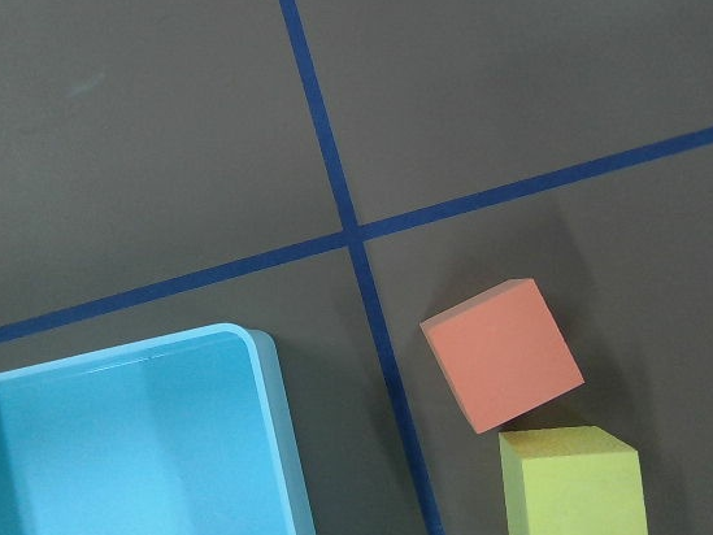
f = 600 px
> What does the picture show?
A light blue bin and two blocks, one coral and one yellow-green, on a dark surface marked with crossing blue lines.
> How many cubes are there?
Two cubes.
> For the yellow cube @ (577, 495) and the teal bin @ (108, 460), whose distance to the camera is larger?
the teal bin
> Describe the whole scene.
A dark grey surface is divided by two blue lines that cross near the middle. A light blue bin, partly out of view, sits at the lower left. At the lower right are a coral block and a yellow-green block close together.
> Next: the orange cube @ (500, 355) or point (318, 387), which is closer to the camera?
the orange cube @ (500, 355)
